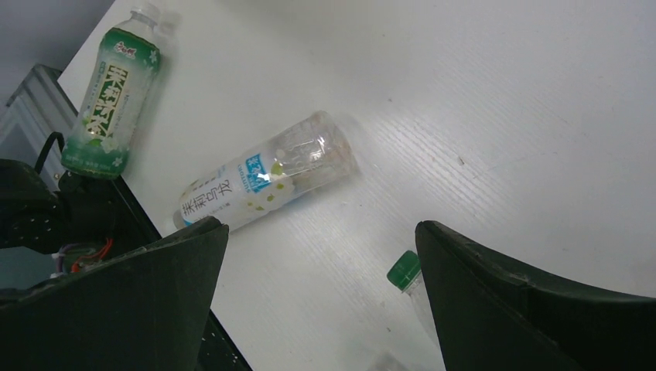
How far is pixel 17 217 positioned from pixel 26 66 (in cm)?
33.0

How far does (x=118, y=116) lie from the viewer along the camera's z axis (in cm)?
39.5

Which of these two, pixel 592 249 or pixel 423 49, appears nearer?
pixel 592 249

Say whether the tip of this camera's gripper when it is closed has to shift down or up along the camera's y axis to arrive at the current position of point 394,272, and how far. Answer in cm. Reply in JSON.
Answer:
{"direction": "down", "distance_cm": 5.3}

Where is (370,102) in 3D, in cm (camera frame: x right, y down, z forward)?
(4.6, -8.2, 33.4)

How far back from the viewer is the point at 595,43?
0.27 metres

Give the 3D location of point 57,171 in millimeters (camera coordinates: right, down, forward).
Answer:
(-385, -17, 474)

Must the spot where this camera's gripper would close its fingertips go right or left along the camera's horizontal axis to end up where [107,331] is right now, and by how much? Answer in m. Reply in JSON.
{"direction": "left", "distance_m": 0.043}

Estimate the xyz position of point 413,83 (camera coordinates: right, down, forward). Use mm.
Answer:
(85, -97, 322)

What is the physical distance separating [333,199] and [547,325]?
0.28 metres

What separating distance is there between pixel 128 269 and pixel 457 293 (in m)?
0.09

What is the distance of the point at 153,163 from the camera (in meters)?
0.42

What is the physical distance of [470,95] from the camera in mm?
303

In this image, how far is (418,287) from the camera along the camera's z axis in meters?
0.27

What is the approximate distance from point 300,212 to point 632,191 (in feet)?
0.92

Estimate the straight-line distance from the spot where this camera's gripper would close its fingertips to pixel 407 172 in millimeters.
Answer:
187

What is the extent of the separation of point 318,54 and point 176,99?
0.631 feet

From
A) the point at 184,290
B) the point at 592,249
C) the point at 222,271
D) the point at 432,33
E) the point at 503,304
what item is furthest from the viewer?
the point at 222,271

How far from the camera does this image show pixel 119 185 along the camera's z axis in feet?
1.43

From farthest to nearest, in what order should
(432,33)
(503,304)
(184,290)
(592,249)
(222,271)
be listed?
(222,271) → (432,33) → (592,249) → (184,290) → (503,304)

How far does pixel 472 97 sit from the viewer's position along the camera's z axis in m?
0.30

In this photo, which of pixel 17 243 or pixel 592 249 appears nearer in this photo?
pixel 592 249

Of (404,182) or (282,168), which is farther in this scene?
(404,182)

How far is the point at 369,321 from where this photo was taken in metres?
0.32

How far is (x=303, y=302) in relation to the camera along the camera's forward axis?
33.8 cm

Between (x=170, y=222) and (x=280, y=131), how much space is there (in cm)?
17.9

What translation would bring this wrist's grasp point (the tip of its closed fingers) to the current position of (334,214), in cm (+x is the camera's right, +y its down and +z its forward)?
(1.2, 1.2, 18.7)
